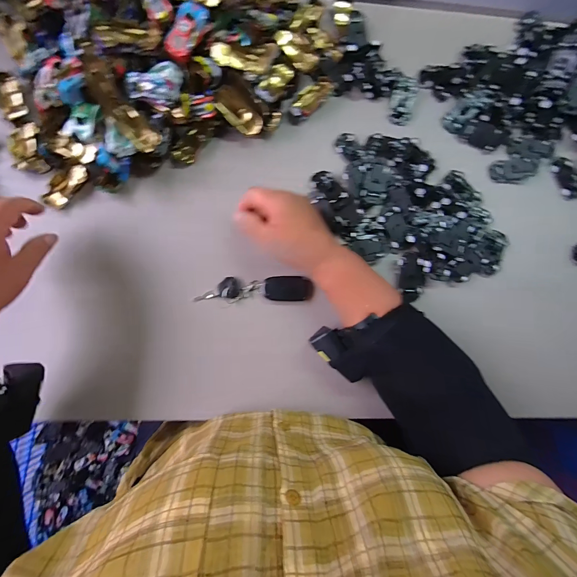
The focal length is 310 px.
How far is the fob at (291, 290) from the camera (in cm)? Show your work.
Edges: (263, 289), (314, 289)
Physical size ~ 6.5 cm
Size in pixels = 314 - 263 = 51 px
Distance from the camera = focal length * physical size / size in pixels = 310 * 6.5 / 51 = 39.5 cm
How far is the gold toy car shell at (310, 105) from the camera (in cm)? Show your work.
Edges: (288, 120), (330, 82)
Physical size ~ 8.0 cm
Size in pixels = sqrt((330 - 288)**2 + (120 - 82)**2) = 57 px
Distance from the camera = focal length * physical size / size in pixels = 310 * 8.0 / 57 = 43.5 cm
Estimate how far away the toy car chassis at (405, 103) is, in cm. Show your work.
Edges: (409, 77), (395, 125)
Physical size ~ 7.3 cm
Size in pixels = sqrt((409 - 395)**2 + (125 - 77)**2) = 50 px
Distance from the camera = focal length * physical size / size in pixels = 310 * 7.3 / 50 = 45.3 cm
